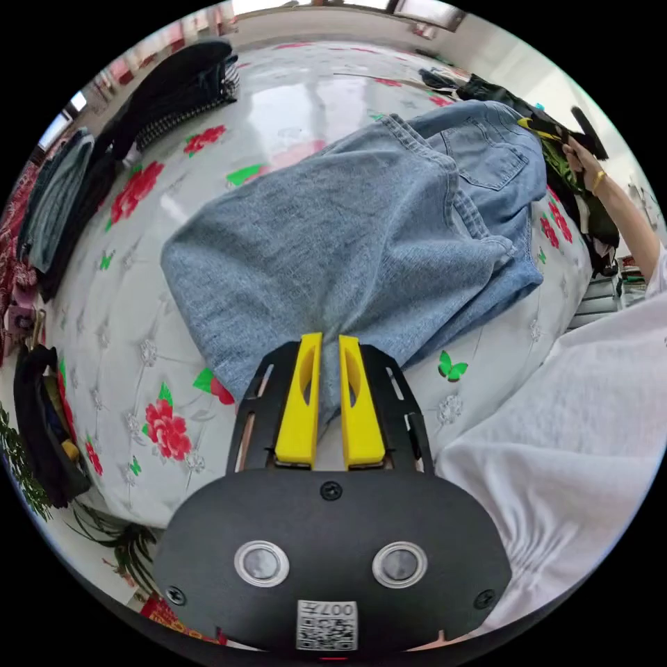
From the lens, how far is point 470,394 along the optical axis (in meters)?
0.347

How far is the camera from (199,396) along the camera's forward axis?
317 mm

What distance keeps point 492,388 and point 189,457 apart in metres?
0.705

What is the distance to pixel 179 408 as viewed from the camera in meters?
0.312

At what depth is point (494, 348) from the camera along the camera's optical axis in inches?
13.88

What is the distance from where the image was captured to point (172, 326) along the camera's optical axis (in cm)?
31.1

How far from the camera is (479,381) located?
1.146 feet

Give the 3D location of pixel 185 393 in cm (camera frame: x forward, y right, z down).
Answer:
(31.4, -30.6, 10.8)

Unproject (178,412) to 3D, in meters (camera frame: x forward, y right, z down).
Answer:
(0.311, -0.335, 0.153)

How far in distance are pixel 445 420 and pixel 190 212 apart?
719 millimetres

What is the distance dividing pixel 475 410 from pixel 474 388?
57mm

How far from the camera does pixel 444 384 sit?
1.113 feet

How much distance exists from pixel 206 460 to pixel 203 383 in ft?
0.565

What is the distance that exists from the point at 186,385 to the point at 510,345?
0.729 m

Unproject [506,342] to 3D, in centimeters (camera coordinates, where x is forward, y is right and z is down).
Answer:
(35.7, 40.6, 0.7)

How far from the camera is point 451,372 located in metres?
0.341

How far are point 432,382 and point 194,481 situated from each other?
56.6cm

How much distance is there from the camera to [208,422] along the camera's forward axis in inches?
12.45
